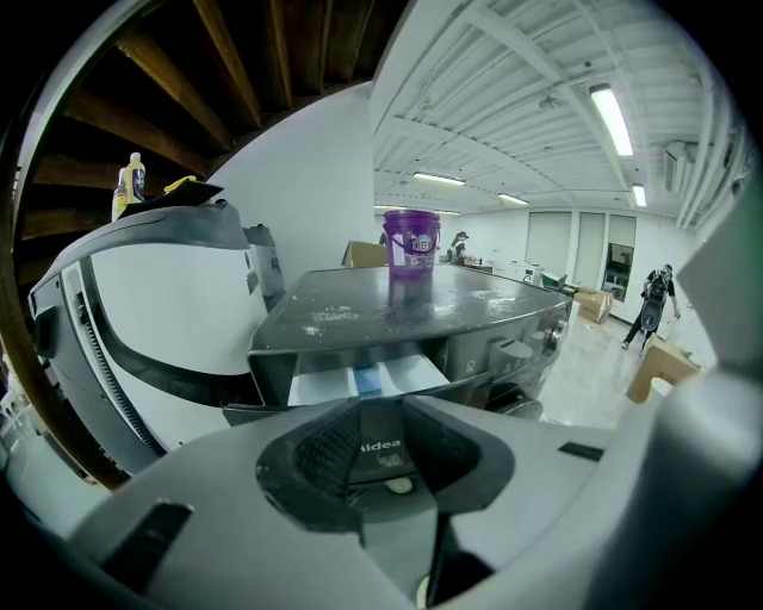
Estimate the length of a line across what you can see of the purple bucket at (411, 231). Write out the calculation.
Actual span ≈ 14.4 cm
Edge pixels: (386, 243), (436, 243)
Span in pixels = 436 - 386 = 50 px
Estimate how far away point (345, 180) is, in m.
1.333
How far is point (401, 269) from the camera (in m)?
0.518
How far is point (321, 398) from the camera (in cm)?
17.2
